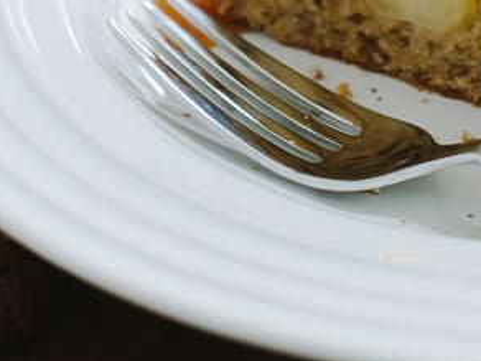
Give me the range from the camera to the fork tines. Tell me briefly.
The scene depth at the fork tines is 0.397 m.
